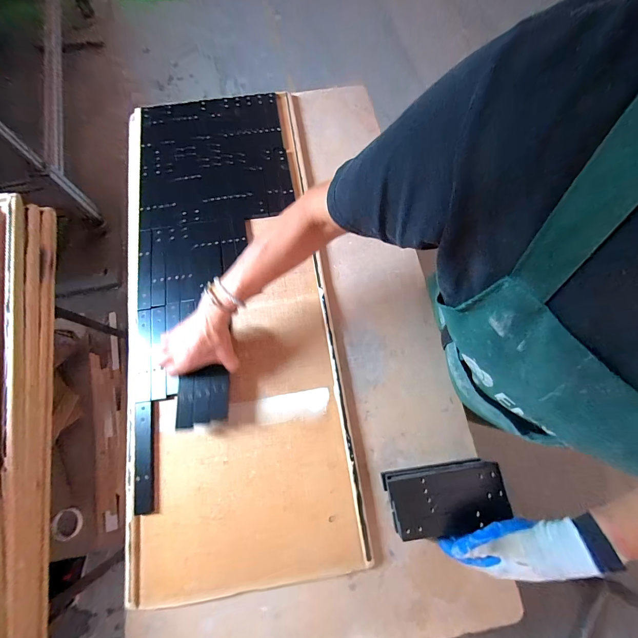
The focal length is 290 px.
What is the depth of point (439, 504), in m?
0.476
